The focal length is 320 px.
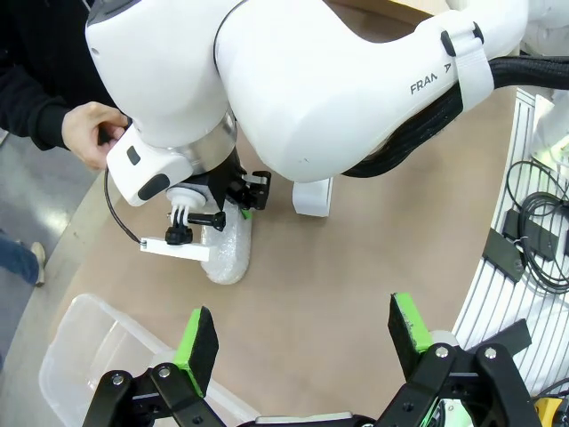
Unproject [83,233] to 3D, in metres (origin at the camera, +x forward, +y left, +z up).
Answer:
(1.600, 1.153, -0.096)

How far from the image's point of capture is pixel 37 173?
6.025ft

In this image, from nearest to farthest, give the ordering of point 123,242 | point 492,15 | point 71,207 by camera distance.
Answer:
point 492,15 < point 123,242 < point 71,207

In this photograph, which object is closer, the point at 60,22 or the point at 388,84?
the point at 388,84

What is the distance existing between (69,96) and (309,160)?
2.045 feet

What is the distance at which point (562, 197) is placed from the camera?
21.77 inches

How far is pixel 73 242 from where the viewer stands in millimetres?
1591

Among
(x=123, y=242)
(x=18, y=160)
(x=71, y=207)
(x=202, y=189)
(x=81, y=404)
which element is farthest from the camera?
(x=18, y=160)

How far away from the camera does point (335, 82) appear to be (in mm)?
146

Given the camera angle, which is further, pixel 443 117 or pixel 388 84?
pixel 443 117

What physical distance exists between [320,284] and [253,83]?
34.4 cm

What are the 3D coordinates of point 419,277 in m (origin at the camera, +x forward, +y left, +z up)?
(0.436, -0.197, -0.089)

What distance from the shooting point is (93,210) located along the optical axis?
1.643 m

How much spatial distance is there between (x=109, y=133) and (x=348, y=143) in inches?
15.32

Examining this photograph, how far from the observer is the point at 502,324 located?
51.6 centimetres

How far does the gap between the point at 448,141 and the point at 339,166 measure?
0.425 metres

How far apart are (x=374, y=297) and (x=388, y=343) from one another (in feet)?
0.229

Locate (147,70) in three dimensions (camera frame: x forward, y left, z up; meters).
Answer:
(0.170, 0.083, 0.089)

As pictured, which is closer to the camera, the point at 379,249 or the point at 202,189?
the point at 202,189

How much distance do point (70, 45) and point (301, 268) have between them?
582mm

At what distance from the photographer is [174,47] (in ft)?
0.534

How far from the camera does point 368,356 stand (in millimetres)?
410

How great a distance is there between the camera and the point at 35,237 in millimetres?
1659
